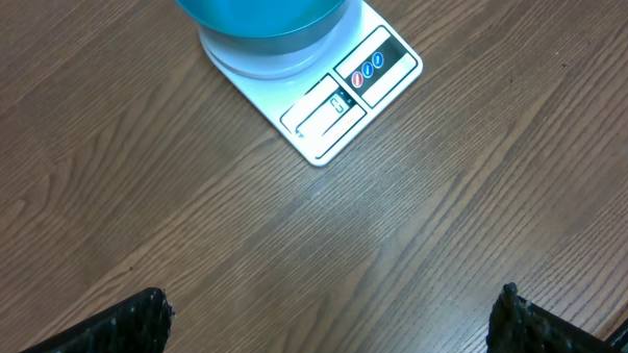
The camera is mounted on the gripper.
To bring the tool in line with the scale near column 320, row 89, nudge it left.
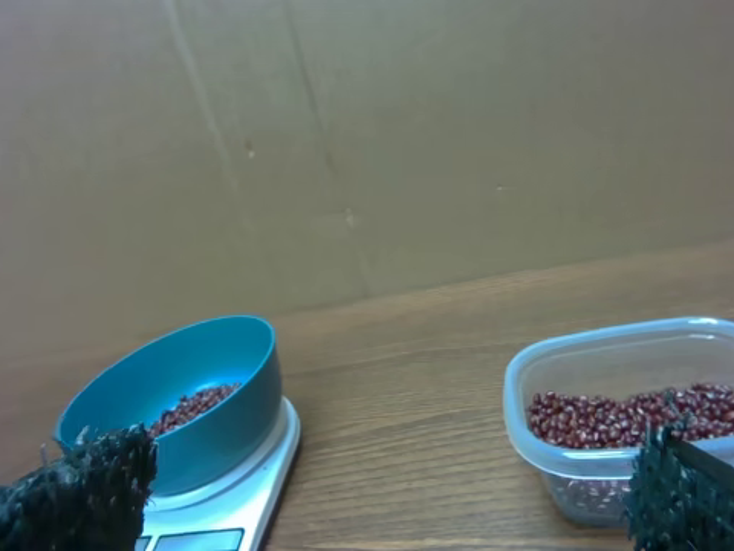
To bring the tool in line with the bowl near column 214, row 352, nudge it left.
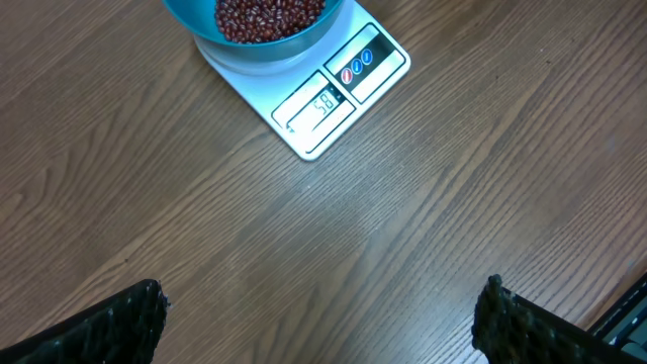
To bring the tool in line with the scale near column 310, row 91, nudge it left.
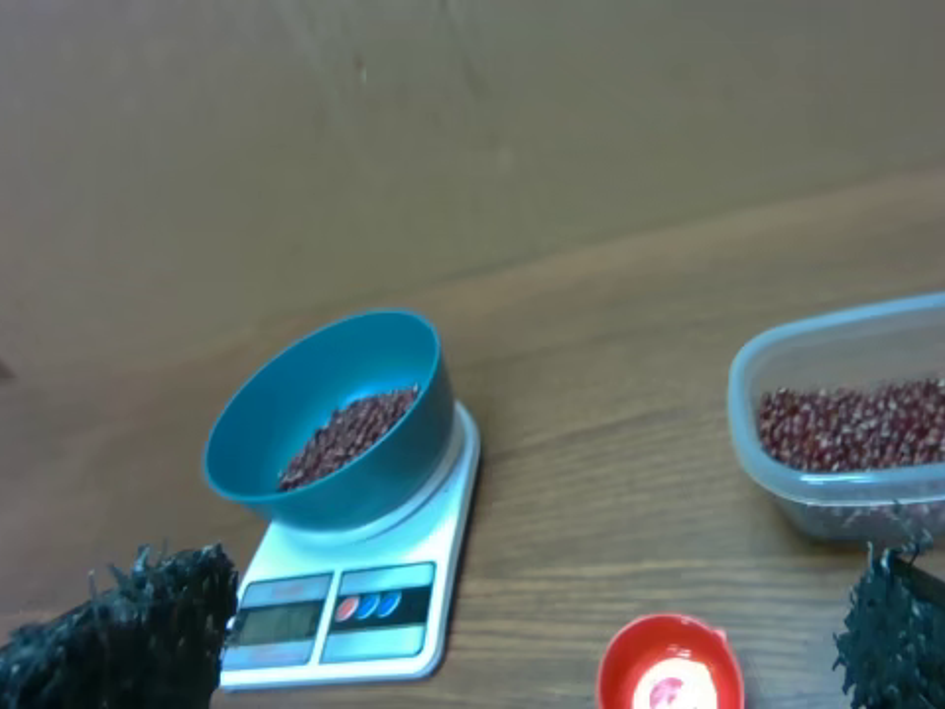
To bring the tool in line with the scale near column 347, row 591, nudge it left.
